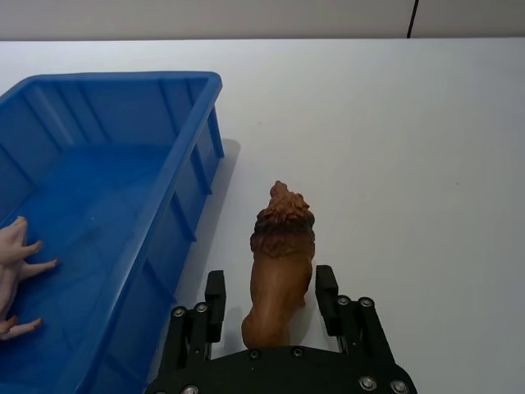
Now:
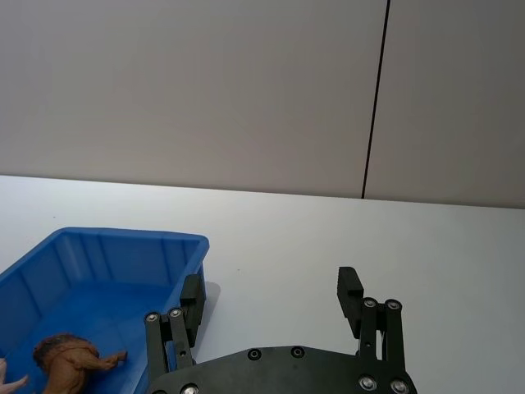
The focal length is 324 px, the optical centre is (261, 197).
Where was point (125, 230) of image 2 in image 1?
[111, 74]
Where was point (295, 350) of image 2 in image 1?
on the gripper
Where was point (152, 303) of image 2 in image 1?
[157, 165]
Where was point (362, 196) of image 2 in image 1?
[408, 35]
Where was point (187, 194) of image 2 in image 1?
[189, 48]
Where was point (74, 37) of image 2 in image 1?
out of view
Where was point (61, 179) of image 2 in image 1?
[37, 44]
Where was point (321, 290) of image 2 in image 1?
[364, 140]
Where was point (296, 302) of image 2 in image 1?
[334, 155]
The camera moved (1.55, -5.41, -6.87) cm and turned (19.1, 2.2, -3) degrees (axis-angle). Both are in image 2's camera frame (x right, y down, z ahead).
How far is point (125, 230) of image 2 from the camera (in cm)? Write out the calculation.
Match in image 1: (111, 74)
Lens distortion: small
Without the rotation = (111, 74) rotated by (-19.1, -2.2, 3) degrees = (110, 179)
Disparity in y = 179 - 230 = -51 px
Pixels from centre = 179 - 197 = -18 px
Depth = (focal length * move down - pixels from centre * move ahead) / disparity = (324 * (-5.41) - (-18) * (-6.87)) / (-51) = (-1752.84 - 123.66) / (-51) = -1876.5 / (-51) = 36.8 cm
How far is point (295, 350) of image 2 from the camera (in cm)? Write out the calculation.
Match in image 1: it moves with the camera, so can't triangulate
Depth ~ 11.6 cm
